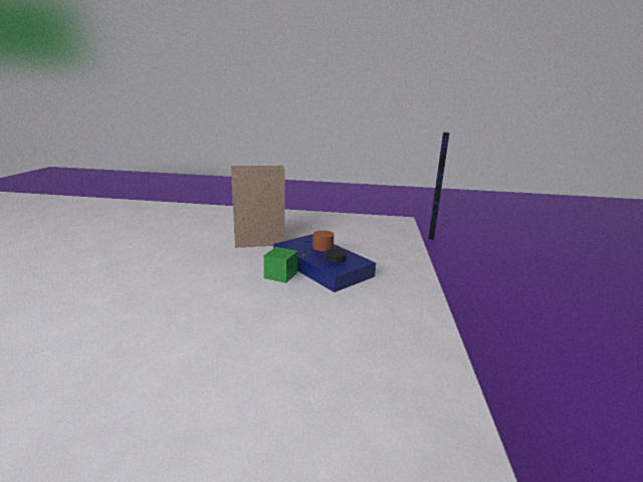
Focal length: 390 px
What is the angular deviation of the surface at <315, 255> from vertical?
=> 89 degrees
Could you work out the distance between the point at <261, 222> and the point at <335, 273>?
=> 267 mm
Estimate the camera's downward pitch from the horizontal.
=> 21 degrees
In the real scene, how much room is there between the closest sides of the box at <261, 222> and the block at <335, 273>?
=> 44 mm
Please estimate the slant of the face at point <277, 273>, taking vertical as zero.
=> 0 degrees
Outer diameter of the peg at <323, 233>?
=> 46 mm
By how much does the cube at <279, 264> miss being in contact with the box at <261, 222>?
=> 131 mm
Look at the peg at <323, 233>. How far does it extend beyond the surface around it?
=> 31 mm
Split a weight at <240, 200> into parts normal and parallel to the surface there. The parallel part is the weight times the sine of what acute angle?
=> 90 degrees
